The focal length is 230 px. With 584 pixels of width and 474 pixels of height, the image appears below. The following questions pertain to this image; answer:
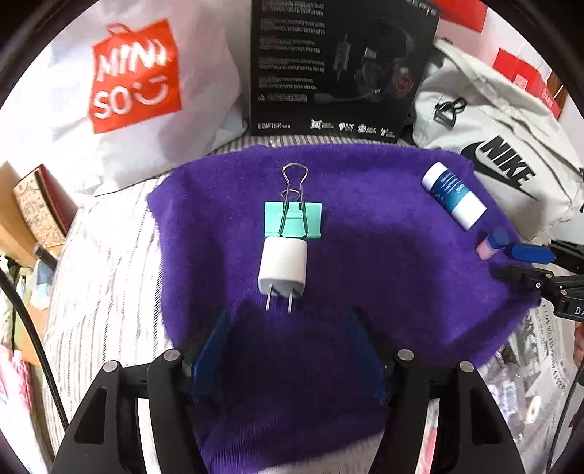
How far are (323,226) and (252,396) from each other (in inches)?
5.12

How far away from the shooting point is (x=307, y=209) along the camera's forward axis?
0.157m

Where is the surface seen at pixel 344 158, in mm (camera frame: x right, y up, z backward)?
(51, 87, -190)

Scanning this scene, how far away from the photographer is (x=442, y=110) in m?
0.202

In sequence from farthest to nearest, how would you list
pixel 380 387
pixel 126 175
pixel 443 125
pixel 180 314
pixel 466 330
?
1. pixel 443 125
2. pixel 126 175
3. pixel 466 330
4. pixel 180 314
5. pixel 380 387

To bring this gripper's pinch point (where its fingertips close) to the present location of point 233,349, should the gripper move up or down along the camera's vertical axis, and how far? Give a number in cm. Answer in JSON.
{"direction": "down", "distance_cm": 2.2}

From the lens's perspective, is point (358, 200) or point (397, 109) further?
point (397, 109)

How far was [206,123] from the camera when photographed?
18.1 cm

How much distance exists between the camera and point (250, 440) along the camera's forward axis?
89 millimetres

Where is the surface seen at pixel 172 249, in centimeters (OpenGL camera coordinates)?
(-7.0, 0.2, -12.2)

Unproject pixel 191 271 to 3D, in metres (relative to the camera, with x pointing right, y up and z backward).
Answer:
(-0.057, -0.011, -0.122)

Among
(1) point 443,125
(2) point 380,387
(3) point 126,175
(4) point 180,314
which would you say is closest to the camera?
(2) point 380,387

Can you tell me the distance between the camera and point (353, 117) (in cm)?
23.3

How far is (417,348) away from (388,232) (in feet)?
0.316

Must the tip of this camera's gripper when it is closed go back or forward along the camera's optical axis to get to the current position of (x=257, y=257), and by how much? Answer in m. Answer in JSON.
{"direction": "forward", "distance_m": 0.024}

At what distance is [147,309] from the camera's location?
0.134m

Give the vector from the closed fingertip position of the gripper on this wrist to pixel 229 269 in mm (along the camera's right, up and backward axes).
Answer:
(-40, 23, -17)

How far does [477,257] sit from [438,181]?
0.291 feet

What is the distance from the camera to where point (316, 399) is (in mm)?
107

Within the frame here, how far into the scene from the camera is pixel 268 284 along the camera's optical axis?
0.414 ft

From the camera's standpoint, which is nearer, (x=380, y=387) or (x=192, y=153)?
(x=380, y=387)

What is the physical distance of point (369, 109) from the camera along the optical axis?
0.223m

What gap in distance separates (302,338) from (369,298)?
0.176 ft

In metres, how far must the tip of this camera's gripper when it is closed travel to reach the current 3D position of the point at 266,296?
0.018

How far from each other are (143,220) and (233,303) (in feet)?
0.403

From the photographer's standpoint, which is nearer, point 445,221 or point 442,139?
point 445,221

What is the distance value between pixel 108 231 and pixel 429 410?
0.309 metres
